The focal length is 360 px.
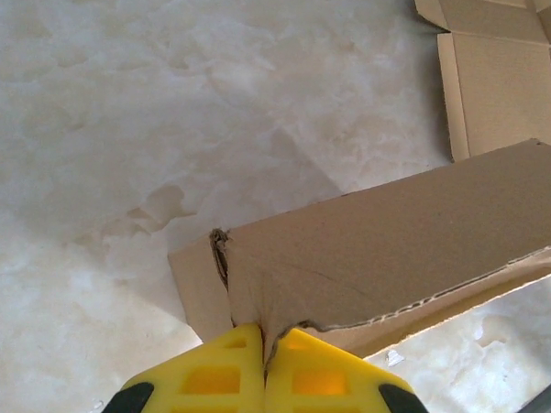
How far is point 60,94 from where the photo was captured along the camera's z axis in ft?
0.77

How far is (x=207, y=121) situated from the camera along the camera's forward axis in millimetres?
268

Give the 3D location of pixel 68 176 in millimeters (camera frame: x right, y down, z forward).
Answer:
(-135, -20, 228)

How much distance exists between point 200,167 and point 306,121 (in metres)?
0.10

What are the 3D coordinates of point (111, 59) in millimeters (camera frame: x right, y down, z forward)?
(-116, -103, 250)

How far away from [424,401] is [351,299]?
28.0 cm

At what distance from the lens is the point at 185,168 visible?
256 millimetres

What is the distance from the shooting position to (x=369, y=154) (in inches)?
12.35

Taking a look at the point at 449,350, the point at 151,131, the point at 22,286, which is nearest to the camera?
the point at 22,286

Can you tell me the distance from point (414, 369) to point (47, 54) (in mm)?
360

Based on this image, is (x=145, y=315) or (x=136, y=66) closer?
(x=145, y=315)

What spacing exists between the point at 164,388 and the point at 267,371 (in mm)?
19

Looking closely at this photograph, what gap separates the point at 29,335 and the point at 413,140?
13.01 inches

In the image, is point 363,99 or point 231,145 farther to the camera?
point 363,99

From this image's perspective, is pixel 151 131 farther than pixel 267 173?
No

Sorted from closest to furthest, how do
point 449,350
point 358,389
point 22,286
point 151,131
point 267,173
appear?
point 358,389
point 22,286
point 151,131
point 267,173
point 449,350

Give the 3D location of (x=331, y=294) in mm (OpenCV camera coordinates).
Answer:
(12, 18, 75)

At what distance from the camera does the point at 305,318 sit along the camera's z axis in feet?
0.23

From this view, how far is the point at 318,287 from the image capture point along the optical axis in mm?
77

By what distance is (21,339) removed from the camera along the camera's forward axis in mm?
204

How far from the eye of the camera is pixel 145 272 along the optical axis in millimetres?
235

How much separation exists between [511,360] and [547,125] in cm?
24.8

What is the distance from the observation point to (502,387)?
321mm
